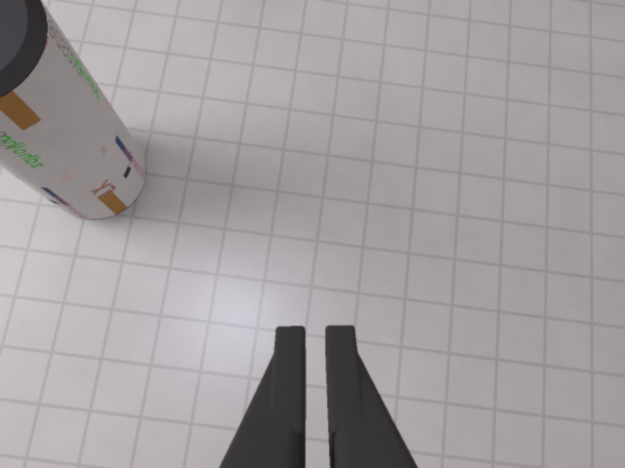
Is the can at pixel x=61, y=120 more remote from the camera than the point at x=104, y=88? (Y/N) N.
What's the distance to the point at x=218, y=59 from the camera position? (in cm) A rough figure will do. 32
Could you check if the point at x=132, y=304 is closer to the camera than 13cm? (Y/N) N.
depth from camera for the point at x=430, y=271
(in cm) A rough figure will do. 29
does the point at x=161, y=67 exceed 80cm in distance from the camera
(Y/N) N.
